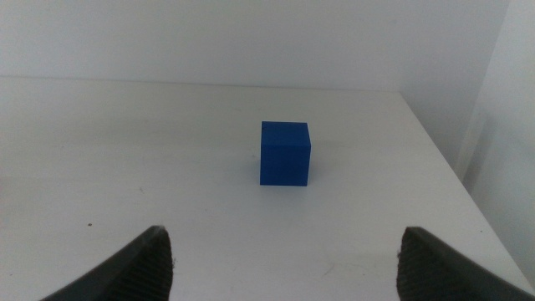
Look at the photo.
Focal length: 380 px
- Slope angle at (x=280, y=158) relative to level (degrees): 89
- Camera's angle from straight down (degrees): 59
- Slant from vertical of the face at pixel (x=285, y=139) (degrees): 87
